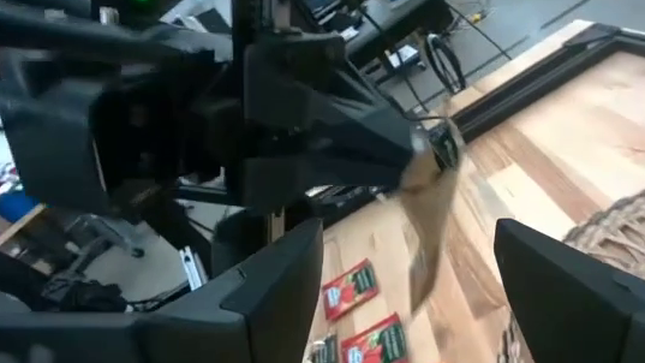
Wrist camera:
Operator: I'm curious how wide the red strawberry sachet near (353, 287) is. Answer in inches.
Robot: Around 2.9 inches across.
